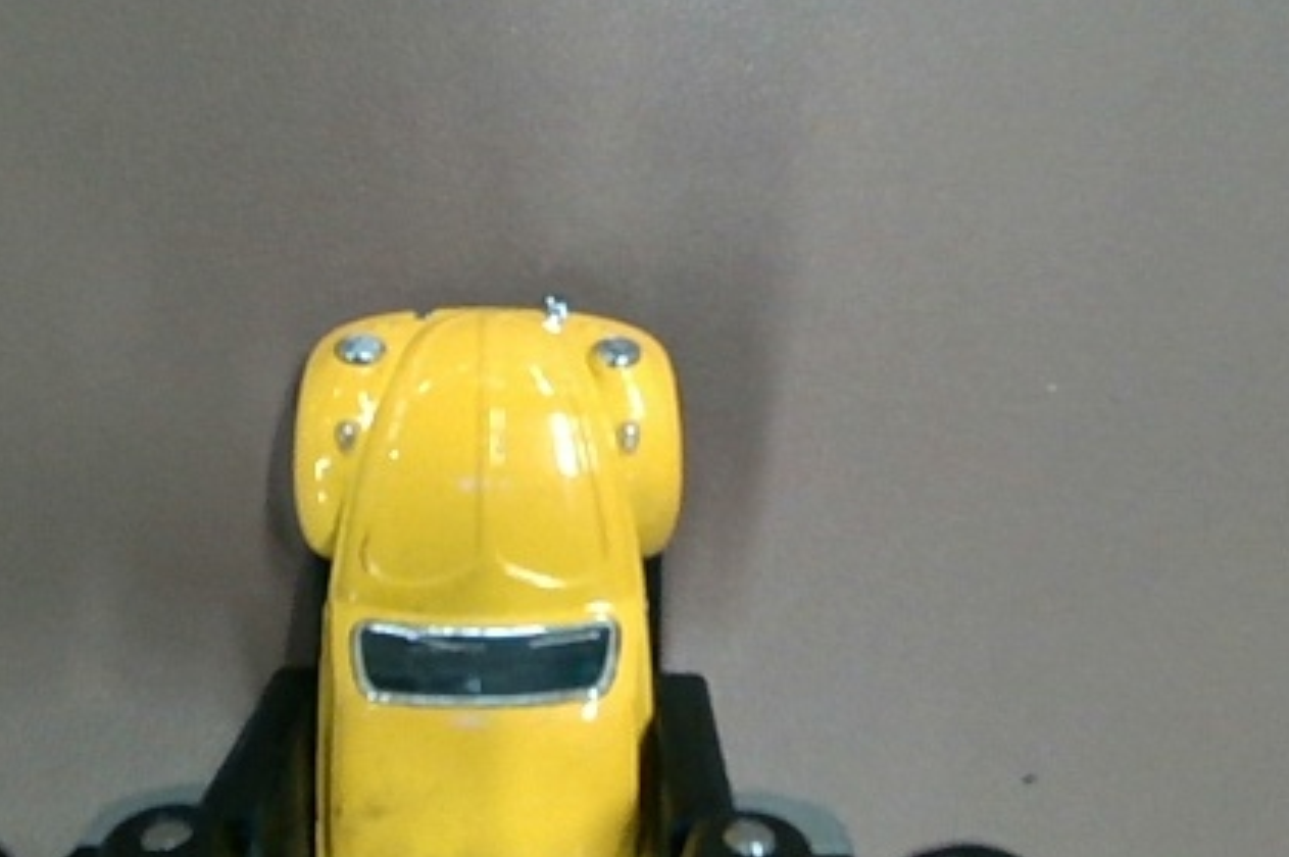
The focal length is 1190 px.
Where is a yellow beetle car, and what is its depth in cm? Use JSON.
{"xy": [479, 641], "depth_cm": 12.4}
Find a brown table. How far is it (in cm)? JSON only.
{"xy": [1057, 29], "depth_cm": 16.2}
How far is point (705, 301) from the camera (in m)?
0.16
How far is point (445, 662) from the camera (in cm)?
12.3
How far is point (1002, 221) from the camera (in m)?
0.16
